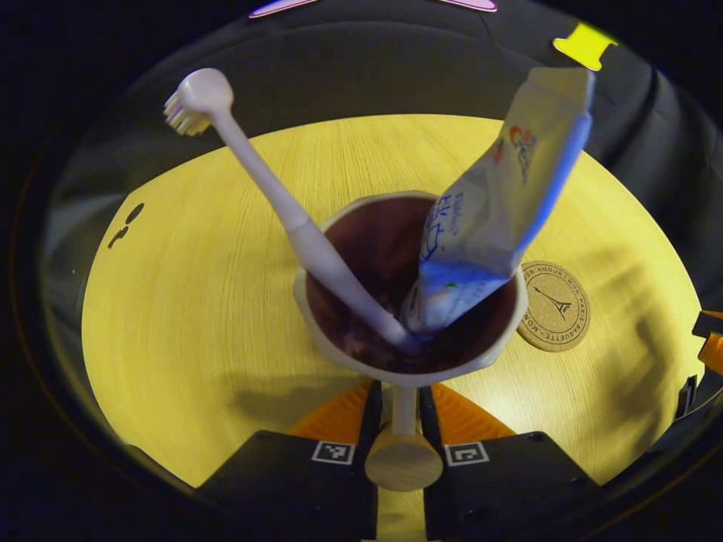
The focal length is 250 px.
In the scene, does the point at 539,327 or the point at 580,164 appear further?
the point at 580,164

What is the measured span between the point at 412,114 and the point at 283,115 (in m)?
0.226

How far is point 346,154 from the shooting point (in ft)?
0.914

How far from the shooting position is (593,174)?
0.863ft

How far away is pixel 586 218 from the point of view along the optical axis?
205 mm

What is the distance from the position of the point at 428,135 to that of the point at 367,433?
1.277ft

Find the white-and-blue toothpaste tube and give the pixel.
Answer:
(502, 202)

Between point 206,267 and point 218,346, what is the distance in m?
0.091

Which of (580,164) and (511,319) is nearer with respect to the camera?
(511,319)

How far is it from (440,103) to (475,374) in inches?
18.72

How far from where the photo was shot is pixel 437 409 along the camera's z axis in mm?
91

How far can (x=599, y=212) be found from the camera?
211 millimetres

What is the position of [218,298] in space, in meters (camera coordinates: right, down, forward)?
(-0.129, 0.026, 0.189)

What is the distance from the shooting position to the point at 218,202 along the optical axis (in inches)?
10.12

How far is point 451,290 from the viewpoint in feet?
0.239

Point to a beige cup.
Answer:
(413,360)

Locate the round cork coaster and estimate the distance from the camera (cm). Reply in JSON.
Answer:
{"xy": [555, 305], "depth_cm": 15.6}

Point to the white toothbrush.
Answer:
(276, 196)

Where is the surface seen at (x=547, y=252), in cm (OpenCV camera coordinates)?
(18.1, -2.3, 18.5)

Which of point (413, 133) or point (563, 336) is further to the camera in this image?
point (413, 133)

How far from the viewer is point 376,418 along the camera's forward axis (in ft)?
0.307
